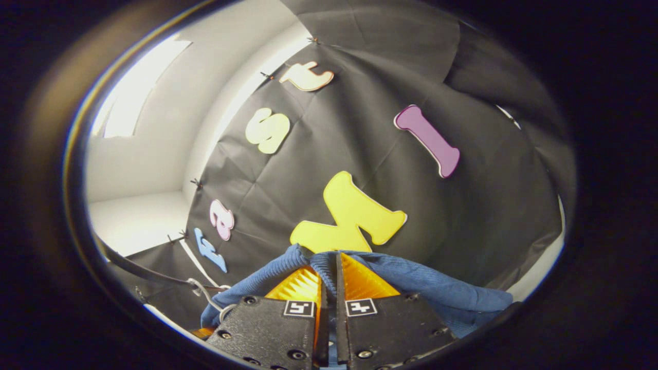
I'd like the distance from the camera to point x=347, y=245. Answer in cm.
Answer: 51.0 cm
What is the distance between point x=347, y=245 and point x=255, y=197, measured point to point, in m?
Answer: 0.428 m
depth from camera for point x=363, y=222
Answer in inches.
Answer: 19.7 in
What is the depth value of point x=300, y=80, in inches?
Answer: 24.1 in
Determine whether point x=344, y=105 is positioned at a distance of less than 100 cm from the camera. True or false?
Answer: True
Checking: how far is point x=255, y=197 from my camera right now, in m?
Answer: 0.636 m
